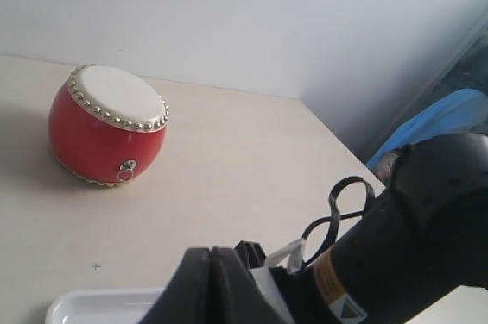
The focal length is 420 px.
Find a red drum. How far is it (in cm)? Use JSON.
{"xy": [108, 124], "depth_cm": 45.9}
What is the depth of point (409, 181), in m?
0.246
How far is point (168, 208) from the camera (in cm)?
54.6
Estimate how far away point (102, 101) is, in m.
0.469
